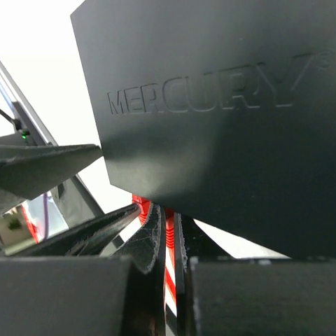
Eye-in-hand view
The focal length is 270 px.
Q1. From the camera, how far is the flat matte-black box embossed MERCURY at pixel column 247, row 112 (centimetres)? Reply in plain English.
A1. The distance from the camera to the flat matte-black box embossed MERCURY at pixel column 247, row 112 is 7.8 cm.

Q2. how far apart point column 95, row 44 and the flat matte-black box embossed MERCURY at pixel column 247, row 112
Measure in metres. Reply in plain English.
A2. Measured in 3D, the distance from point column 95, row 44 to the flat matte-black box embossed MERCURY at pixel column 247, row 112 is 0.088 m.

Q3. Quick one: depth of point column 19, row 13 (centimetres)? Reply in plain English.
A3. The z-distance from the camera to point column 19, row 13 is 30.9 cm.

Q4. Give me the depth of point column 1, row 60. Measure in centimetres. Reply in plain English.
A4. Point column 1, row 60 sits 47.8 cm from the camera.

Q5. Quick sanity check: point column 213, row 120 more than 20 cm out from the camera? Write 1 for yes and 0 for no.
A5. 0

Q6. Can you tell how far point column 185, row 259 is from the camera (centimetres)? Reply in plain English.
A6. The camera is separated from point column 185, row 259 by 7.3 cm.

